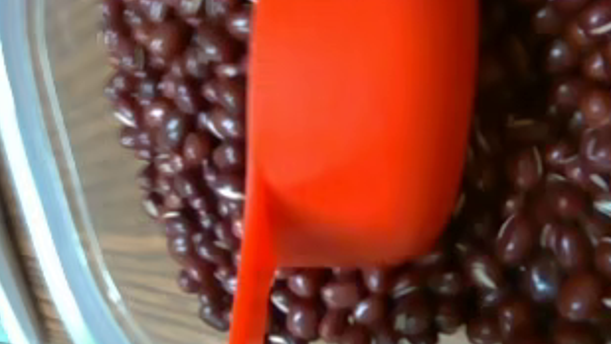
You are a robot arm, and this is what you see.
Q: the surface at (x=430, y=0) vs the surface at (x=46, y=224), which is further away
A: surface at (x=46, y=224)
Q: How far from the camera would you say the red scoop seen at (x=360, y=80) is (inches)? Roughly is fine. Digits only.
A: 4
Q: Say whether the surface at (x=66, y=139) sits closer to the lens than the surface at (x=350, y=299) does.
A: no
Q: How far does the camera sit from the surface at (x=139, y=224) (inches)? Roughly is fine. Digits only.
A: 10
